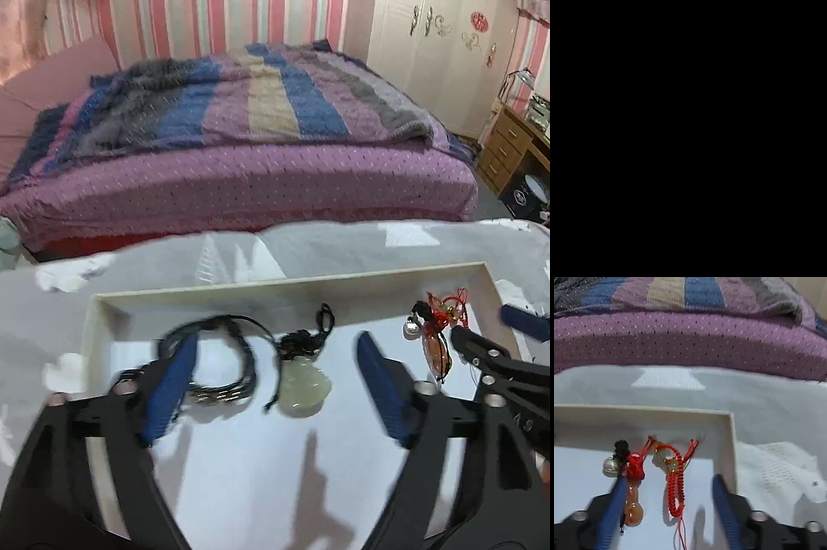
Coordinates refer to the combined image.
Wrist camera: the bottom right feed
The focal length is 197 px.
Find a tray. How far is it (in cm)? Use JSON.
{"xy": [603, 410], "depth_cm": 14.2}
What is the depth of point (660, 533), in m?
0.129
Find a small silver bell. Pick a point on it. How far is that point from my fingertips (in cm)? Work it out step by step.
Where the fingertips would meet: at (669, 480), depth ≈ 12.9 cm
Small silver bell: at (610, 468), depth ≈ 15.0 cm
Forward = object depth − fingertip depth = 15.0 − 12.9 = 2.1 cm
Right of the fingertips ≈ -4.7 cm
Down from the fingertips ≈ -0.3 cm
Distance = √(forward² + right² + down²) = √(2.1² + (-4.7)² + (-0.3)²) = 5.2 cm
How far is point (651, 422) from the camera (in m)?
0.147
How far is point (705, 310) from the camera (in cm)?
67.7
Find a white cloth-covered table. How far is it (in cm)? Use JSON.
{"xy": [795, 472], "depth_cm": 14.4}
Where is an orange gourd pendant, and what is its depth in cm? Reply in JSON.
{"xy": [634, 506], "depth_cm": 13.3}
